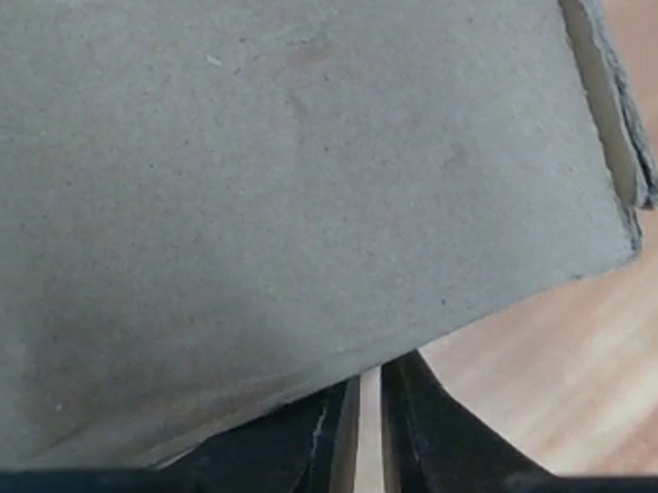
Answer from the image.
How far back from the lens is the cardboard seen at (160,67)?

approximately 13.9 centimetres

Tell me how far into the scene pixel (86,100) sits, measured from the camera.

approximately 13.6 centimetres

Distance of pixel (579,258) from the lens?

approximately 15.3 centimetres

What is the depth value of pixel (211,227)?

approximately 13.6 centimetres

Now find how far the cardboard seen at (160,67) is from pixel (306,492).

approximately 8.8 centimetres

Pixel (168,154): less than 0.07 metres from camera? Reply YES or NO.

NO

